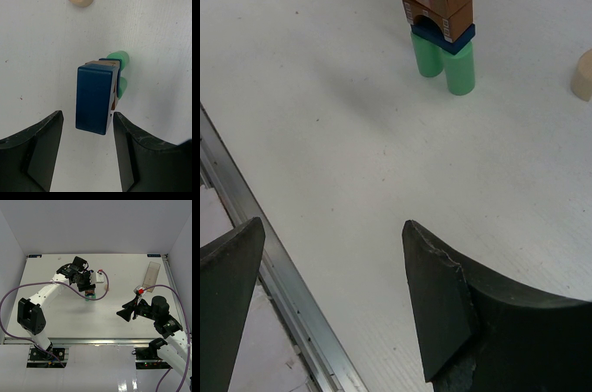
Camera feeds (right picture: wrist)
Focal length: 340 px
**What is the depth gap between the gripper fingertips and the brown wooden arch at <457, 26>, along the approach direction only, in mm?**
approximately 223 millimeters

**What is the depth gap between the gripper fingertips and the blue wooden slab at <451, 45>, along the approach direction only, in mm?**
approximately 226 millimeters

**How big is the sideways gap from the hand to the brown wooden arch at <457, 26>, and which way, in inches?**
right: 4.1 inches

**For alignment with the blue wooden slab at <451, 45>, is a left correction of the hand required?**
no

